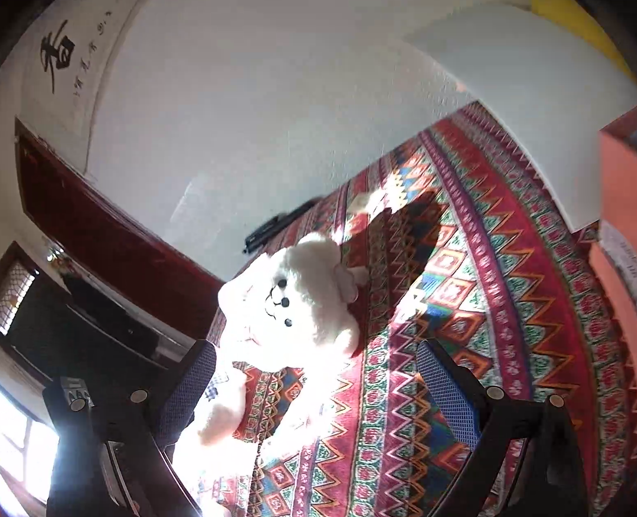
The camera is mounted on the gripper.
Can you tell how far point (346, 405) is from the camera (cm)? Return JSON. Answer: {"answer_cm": 25.1}
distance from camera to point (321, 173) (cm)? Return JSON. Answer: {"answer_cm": 68.6}
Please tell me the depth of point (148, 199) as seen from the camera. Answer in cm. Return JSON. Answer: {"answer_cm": 82.6}
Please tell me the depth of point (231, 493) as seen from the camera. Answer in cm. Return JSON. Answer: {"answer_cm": 26.2}
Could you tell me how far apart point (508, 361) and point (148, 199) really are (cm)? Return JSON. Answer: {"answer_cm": 102.4}
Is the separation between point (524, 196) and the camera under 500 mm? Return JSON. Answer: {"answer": true}
